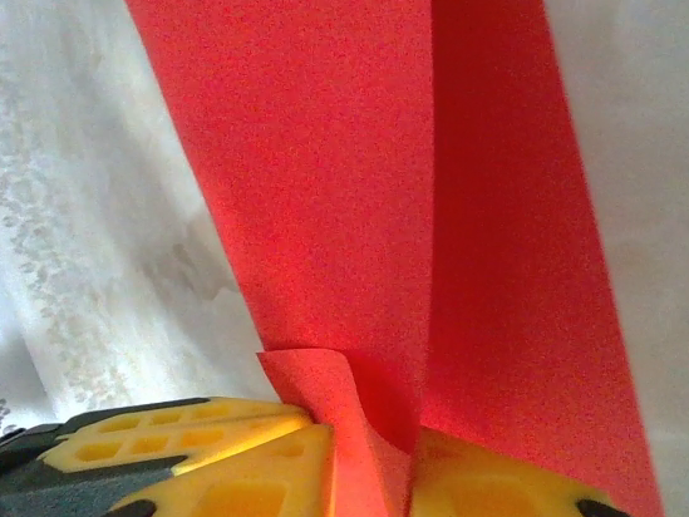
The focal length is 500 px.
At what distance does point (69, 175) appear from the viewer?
0.231 metres

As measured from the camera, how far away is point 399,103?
0.263 ft

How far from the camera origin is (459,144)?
0.074m

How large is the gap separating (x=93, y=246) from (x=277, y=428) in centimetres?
16.4

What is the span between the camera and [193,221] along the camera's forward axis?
15.1 centimetres

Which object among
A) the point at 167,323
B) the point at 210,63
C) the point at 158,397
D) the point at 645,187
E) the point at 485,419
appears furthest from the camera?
the point at 158,397

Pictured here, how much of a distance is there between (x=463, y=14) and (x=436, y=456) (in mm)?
65

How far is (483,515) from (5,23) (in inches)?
10.78

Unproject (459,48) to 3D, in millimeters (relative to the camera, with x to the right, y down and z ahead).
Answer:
(16, -30, 69)

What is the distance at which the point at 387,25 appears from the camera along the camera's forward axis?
77 millimetres

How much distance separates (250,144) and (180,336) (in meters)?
0.106

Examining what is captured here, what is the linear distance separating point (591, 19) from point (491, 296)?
4.1 cm

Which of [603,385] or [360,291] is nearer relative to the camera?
[603,385]

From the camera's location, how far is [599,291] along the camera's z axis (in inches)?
2.60

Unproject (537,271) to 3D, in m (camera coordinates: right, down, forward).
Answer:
(0.028, 0.002, 0.071)

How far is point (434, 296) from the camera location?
87mm

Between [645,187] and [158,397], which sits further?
[158,397]

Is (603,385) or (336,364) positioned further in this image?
(336,364)

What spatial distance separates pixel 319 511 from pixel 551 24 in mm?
70

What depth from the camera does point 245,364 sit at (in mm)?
158

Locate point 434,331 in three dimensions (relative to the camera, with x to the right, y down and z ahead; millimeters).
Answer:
(17, 13, 90)

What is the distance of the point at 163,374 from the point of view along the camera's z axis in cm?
22.4

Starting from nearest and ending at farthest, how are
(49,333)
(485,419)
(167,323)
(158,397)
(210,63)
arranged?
(485,419)
(210,63)
(167,323)
(158,397)
(49,333)
